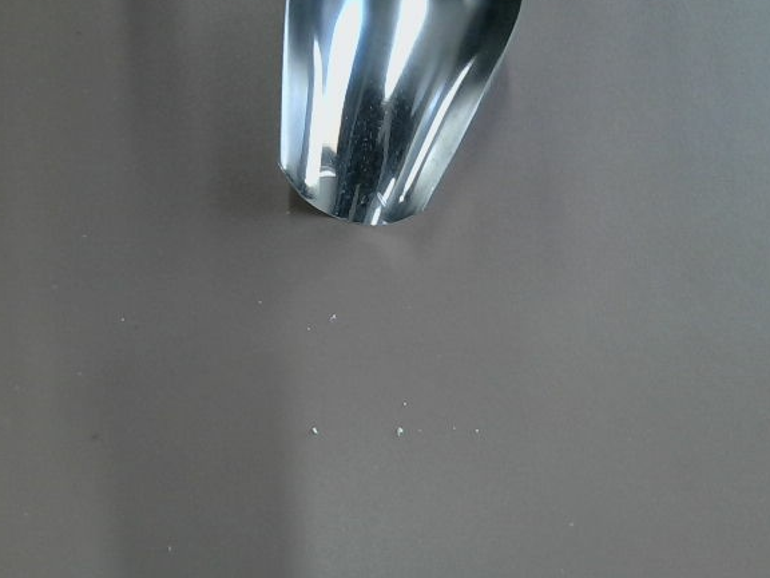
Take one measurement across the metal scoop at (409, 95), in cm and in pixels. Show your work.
True size ≈ 8.5 cm
Edges: (282, 92), (481, 98)
Size in the image = √((481 - 282)² + (98 - 92)²) = 199 px
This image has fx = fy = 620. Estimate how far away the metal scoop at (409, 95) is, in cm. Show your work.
Distance = focal length × true size / size in the image = 620 × 8.5 / 199 = 26.5 cm
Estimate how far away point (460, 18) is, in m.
0.265
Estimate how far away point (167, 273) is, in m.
0.297
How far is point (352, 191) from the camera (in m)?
0.279
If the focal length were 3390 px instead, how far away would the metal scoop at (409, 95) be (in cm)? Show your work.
Distance = focal length × true size / size in the image = 3390 × 8.5 / 199 = 144.8 cm
